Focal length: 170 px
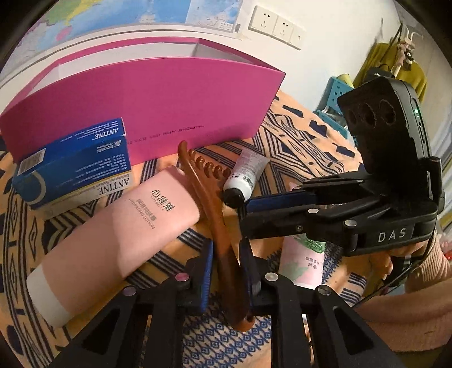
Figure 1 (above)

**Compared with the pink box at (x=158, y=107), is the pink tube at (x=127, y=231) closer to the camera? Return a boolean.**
true

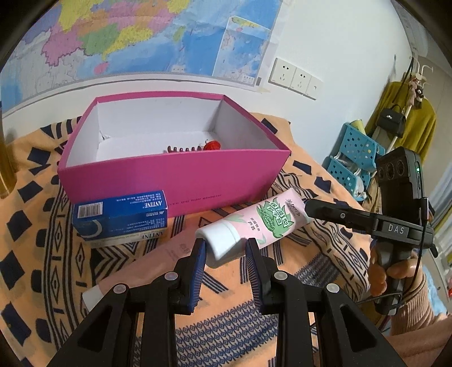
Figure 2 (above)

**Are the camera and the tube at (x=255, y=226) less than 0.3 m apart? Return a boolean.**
true

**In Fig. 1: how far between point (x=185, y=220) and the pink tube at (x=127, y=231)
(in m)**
~0.045 m

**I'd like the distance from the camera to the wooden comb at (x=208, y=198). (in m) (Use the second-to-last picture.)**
~0.134 m

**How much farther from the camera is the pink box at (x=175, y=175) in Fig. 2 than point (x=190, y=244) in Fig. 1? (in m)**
0.050 m

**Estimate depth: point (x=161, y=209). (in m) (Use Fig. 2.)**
~0.167 m

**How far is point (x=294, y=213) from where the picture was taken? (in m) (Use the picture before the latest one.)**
~0.102 m

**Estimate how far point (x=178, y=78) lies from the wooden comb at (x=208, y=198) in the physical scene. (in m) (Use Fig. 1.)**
~0.101 m

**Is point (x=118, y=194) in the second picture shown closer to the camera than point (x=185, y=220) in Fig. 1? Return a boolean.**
false

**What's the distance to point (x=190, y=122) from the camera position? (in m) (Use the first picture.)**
~0.159 m

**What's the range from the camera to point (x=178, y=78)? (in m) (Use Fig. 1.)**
~0.109 m

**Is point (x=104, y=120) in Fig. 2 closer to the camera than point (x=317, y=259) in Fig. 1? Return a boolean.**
false

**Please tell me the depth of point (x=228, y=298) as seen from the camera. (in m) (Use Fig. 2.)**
~0.172 m

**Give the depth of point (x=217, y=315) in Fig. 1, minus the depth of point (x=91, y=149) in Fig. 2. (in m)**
-0.127 m

